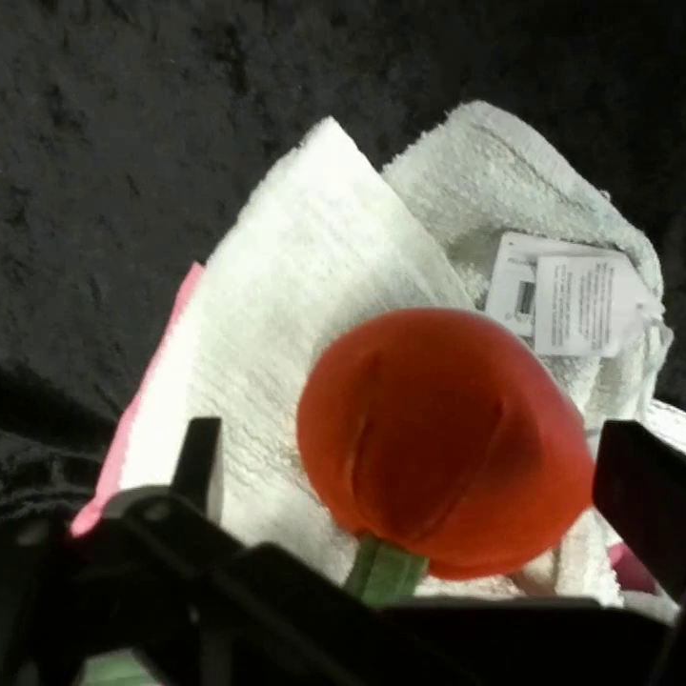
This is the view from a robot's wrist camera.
Determine whether the green strap at (386,571) or the printed label at (578,302) is closer to the camera. The green strap
What's the minimum gripper opening that fits around the printed label at (578,302) in mm? Roughly is fine. 53 millimetres
distance from camera to the crumpled white towel at (277,313) in mm? Roughly is fine. 234 millimetres
